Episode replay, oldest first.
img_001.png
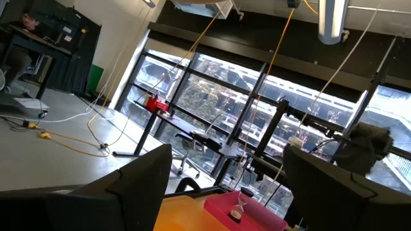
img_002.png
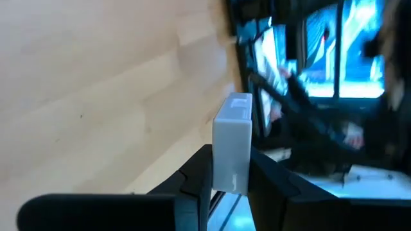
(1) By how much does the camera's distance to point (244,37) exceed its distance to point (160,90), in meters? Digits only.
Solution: 0.16
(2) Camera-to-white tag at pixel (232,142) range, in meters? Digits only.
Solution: 0.09
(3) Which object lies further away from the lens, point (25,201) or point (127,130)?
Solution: point (127,130)
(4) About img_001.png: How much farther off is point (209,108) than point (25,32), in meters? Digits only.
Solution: 1.59
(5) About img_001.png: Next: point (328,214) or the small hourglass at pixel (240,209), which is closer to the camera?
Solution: point (328,214)
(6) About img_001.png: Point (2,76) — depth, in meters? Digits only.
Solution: 2.56
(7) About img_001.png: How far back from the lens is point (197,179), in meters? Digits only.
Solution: 3.22
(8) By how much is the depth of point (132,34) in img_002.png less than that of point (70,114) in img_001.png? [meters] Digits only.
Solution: 3.13
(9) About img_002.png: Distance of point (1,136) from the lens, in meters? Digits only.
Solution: 0.18
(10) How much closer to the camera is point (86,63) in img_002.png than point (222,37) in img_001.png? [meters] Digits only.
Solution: 3.71
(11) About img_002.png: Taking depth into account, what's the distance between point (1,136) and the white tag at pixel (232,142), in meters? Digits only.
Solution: 0.21
